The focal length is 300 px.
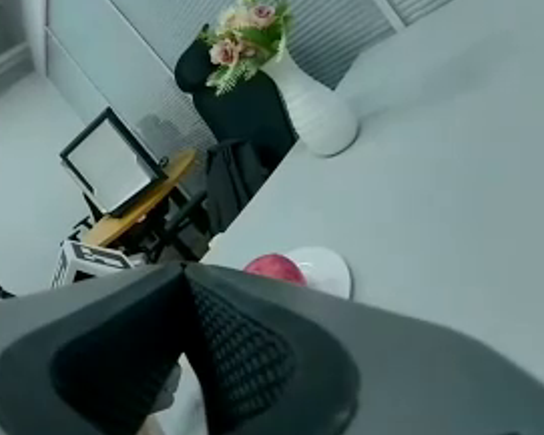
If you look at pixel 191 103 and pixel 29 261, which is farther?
pixel 29 261

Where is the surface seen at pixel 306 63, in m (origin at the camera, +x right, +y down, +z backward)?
(0.149, -0.559, -1.047)

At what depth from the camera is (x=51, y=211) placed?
2.92 m

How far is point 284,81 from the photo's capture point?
478 millimetres

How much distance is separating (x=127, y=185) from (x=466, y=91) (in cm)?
144.8

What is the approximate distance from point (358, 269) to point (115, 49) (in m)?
2.01

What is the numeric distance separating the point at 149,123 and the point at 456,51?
2115 millimetres

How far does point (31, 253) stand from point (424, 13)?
3859mm

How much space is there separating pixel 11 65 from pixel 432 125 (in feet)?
13.66

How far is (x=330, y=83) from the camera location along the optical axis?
1.07m

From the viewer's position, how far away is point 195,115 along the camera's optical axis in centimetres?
169.6

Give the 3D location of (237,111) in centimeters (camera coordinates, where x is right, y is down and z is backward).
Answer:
(-11.8, -39.0, -107.9)

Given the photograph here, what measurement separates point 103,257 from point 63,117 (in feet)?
12.47

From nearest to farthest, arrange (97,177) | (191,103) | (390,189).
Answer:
(390,189)
(97,177)
(191,103)

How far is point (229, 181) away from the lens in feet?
3.60

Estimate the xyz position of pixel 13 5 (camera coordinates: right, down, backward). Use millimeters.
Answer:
(-2591, -2024, -1813)

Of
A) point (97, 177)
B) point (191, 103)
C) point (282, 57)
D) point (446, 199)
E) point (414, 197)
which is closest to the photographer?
point (446, 199)

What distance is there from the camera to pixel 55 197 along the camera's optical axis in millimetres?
2937

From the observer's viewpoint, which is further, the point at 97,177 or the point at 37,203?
the point at 37,203

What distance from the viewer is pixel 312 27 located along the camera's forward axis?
0.92 m

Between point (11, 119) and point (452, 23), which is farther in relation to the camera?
point (11, 119)

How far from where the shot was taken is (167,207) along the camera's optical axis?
2.67 metres

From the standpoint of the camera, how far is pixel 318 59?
101.3cm
